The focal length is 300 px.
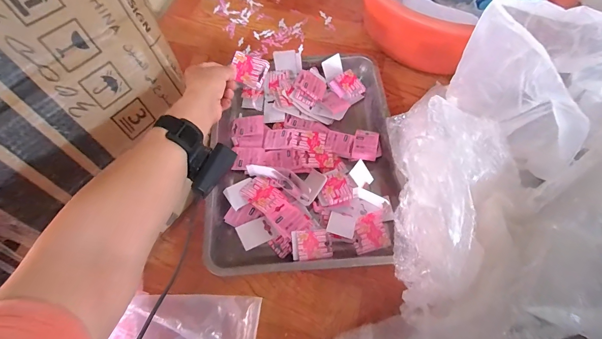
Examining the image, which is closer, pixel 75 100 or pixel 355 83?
pixel 75 100

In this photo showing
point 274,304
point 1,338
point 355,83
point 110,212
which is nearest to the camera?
point 1,338

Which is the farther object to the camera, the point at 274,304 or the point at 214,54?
the point at 214,54

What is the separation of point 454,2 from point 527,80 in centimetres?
49.5

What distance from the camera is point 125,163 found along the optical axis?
297mm

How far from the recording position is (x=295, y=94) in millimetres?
631

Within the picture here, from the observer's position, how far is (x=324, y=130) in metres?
0.609

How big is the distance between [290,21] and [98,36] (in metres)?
0.500

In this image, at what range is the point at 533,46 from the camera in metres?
0.342

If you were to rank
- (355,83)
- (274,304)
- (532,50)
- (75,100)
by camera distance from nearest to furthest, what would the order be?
(532,50) → (75,100) → (274,304) → (355,83)

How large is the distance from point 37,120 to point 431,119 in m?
0.494

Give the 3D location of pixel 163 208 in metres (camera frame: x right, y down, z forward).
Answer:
(-0.146, 0.042, 0.317)

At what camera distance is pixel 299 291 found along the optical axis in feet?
1.635

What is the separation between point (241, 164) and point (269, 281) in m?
0.223

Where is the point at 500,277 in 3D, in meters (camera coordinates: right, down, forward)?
(0.237, 0.128, 0.355)

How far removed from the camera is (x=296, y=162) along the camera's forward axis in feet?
1.882

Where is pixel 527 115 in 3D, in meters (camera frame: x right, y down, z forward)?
(0.283, -0.068, 0.374)

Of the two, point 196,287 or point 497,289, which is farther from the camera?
point 196,287

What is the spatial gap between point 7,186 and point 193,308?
27.9 cm

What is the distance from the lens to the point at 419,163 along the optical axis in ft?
1.189

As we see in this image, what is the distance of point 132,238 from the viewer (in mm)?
281

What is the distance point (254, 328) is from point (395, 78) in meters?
0.603

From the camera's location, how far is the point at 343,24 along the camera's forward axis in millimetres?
781
